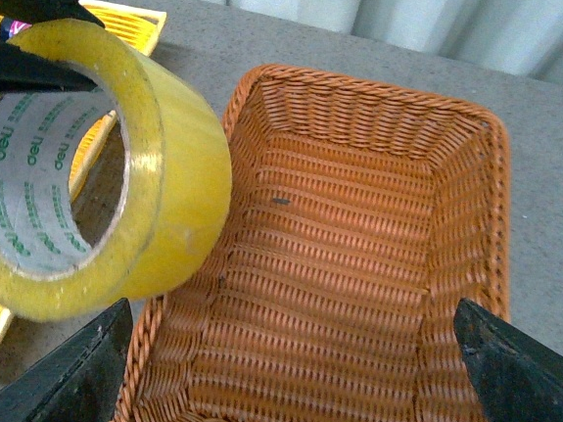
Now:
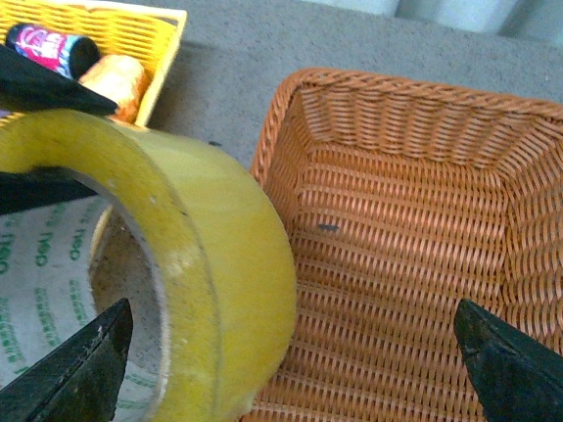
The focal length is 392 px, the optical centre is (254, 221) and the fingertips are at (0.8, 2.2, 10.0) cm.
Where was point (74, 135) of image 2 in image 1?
[72, 36]
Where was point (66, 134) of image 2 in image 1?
[65, 36]
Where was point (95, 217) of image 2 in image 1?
[78, 136]
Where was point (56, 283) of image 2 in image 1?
[41, 183]
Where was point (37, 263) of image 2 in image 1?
[28, 162]
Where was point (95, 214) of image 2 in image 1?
[78, 133]
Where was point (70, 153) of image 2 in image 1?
[67, 49]
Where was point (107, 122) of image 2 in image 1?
[98, 26]
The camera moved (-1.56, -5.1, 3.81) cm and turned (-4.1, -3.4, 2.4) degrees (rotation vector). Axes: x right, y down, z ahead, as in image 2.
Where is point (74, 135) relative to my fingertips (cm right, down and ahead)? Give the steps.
Match in image 1: (72, 36)
Lens distortion: small
Corrected for the turn = (72, 36) rotated by (4.1, 3.4, -2.4) degrees = (85, 13)
Parallax in y = 13 - 135 = -122 px
Pixels from centre = 13 - 221 = -208 px
Depth = (focal length * move down - pixels from centre * move ahead) / parallax = (392 * (-5.1) - (-208) * 3.81) / (-122) = (-1999.2 - (-792.48)) / (-122) = -1206.72 / (-122) = 9.9 cm
Right of the camera = (x - centre x) * depth / focal length = (74 - 254) * 9.9 / 392 = -4.5 cm
Down from the camera = (y - centre y) * depth / focal length = (135 - 221) * 9.9 / 392 = -2.2 cm
From the fingertips = (right, down, depth) - fingertips = (-4.5, -2.2, 9.9) - (0.8, 2.2, 10.0) = (-5.3, -4.4, -0.1) cm
Between the fingers? no
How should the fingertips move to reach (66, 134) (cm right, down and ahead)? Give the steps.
Match in image 1: (65, 36)
Lens distortion: small
Corrected for the turn = (65, 36) rotated by (4.1, 3.4, -2.4) degrees = (79, 14)
Parallax in y = 14 - 134 = -120 px
Pixels from centre = 14 - 221 = -207 px
Depth = (focal length * move down - pixels from centre * move ahead) / parallax = (392 * (-5.1) - (-207) * 3.81) / (-120) = (-1999.2 - (-788.67)) / (-120) = -1210.53 / (-120) = 10.1 cm
Right of the camera = (x - centre x) * depth / focal length = (66 - 254) * 10.1 / 392 = -4.8 cm
Down from the camera = (y - centre y) * depth / focal length = (134 - 221) * 10.1 / 392 = -2.2 cm
From the fingertips = (right, down, depth) - fingertips = (-4.8, -2.2, 10.1) - (0.8, 2.2, 10.0) = (-5.6, -4.4, 0.1) cm
Between the fingers? no
